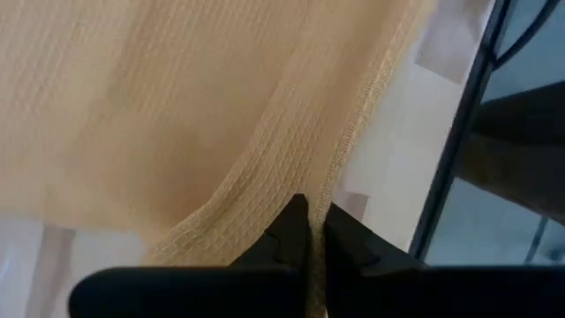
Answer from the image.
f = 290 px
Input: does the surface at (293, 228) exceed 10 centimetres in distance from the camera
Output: Nope
